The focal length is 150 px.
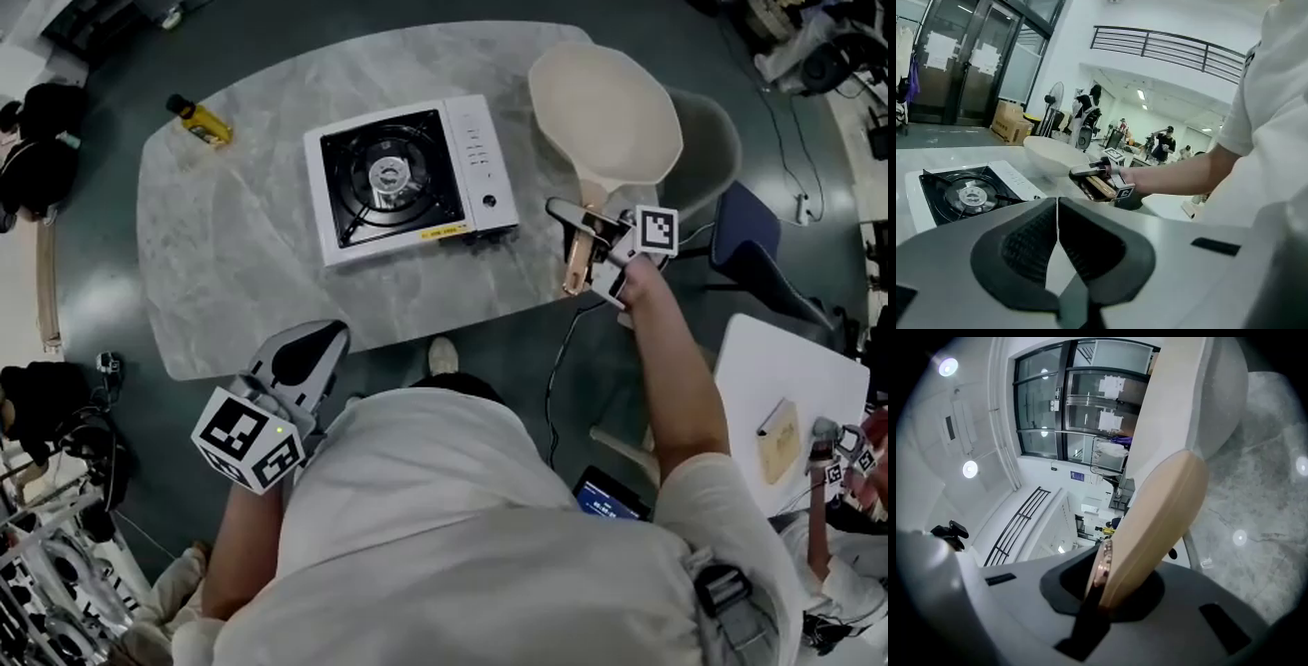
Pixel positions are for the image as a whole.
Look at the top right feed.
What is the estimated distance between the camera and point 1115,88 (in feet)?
17.12

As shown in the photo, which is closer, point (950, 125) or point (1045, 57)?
point (950, 125)

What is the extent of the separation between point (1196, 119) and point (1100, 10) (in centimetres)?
469.0

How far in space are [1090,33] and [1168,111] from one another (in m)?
3.91

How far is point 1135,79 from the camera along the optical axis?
3800 millimetres

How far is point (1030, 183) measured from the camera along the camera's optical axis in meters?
0.44

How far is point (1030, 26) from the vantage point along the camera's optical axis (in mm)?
2074

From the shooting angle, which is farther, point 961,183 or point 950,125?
point 950,125

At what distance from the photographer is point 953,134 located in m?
1.60

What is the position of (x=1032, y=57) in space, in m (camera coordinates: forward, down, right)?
(2.578, -2.422, -1.461)

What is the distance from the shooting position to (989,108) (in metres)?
2.25

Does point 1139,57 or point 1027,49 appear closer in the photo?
point 1027,49

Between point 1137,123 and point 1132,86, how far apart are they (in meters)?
1.74

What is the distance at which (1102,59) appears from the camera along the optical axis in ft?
11.60

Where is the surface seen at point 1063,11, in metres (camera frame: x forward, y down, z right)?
(2.399, -3.670, -0.668)

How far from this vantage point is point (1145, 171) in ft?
1.60

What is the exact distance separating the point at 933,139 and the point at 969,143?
1.804 feet
